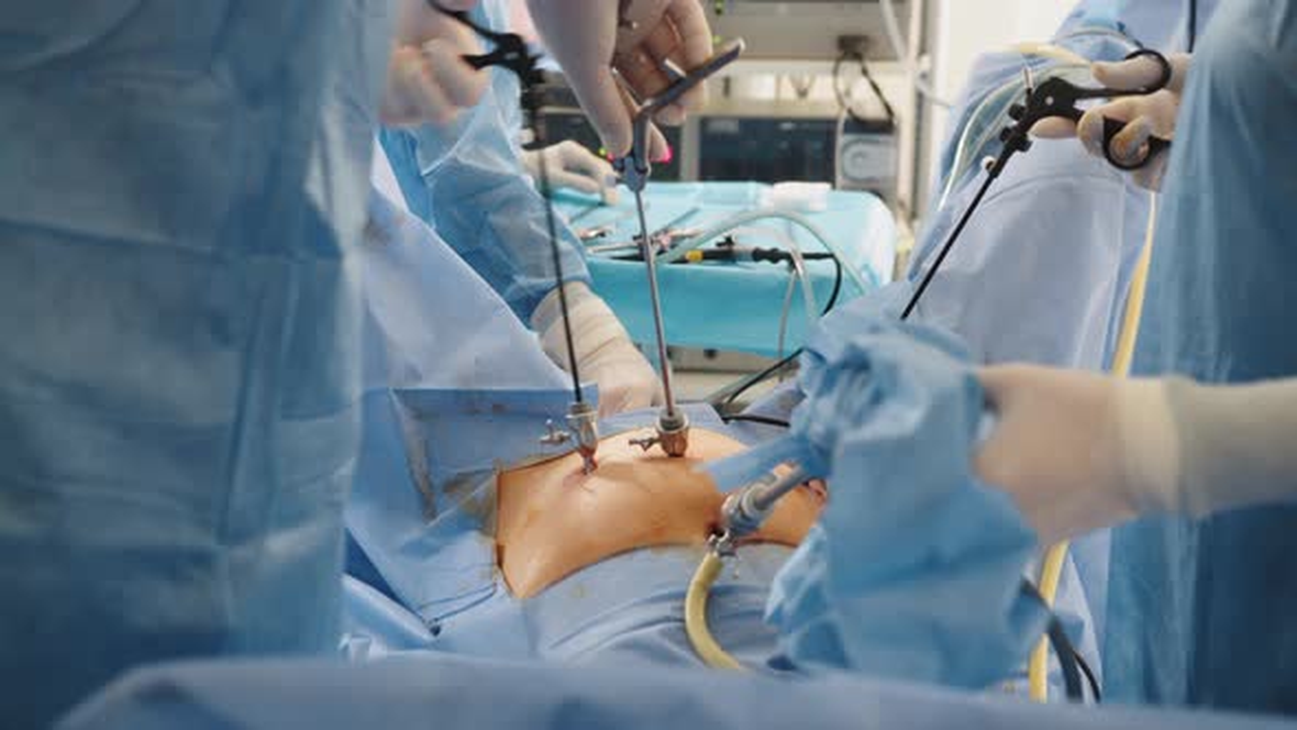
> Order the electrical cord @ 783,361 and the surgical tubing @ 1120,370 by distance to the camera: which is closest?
surgical tubing
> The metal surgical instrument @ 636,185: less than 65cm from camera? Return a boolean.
False
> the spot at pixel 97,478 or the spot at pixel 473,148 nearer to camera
spot at pixel 97,478
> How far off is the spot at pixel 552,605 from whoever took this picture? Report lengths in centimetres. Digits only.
100.0
